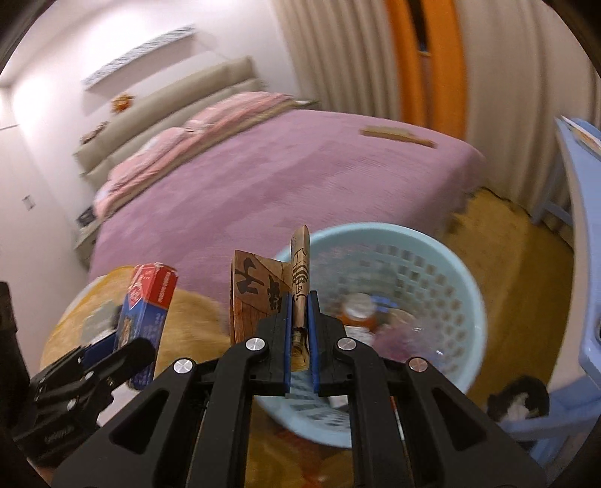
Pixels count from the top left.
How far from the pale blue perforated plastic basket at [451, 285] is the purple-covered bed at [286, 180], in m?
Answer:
It comes to 0.665 m.
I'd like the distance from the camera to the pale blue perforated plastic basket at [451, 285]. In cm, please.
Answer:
Looks like 23.7 cm.
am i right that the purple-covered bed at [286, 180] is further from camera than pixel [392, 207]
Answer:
Yes
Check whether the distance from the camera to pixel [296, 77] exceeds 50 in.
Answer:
Yes
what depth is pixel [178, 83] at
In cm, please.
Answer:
150.3 cm, roughly.
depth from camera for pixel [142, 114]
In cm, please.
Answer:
Estimated at 141.9 cm.
